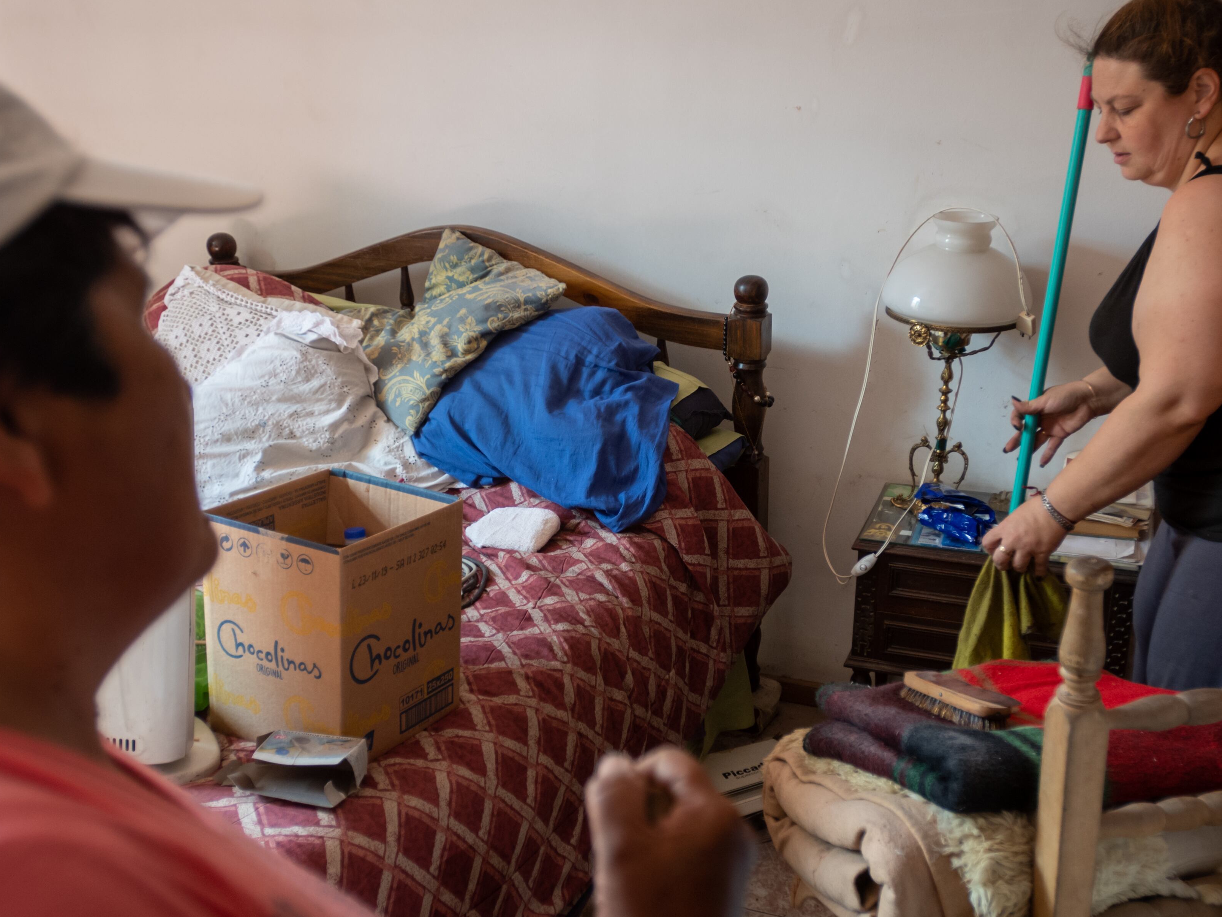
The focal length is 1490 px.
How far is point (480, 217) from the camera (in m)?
3.115
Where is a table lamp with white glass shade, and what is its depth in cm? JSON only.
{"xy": [954, 308], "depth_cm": 252.2}
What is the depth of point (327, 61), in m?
3.136
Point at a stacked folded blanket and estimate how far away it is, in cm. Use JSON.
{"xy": [989, 880], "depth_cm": 155.4}
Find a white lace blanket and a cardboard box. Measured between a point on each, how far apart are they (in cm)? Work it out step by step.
White lace blanket: at (276, 392), depth: about 273.5 cm
Cardboard box: at (334, 610), depth: about 169.3 cm
Offset in the image plane: about 44.8 cm
Depth offset = 273.5 - 169.3 = 104.2 cm
Distance = sqrt(offset in the image plane^2 + depth offset^2) = sqrt(44.8^2 + 104.2^2) = 113.4 cm
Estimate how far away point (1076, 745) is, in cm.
148.1
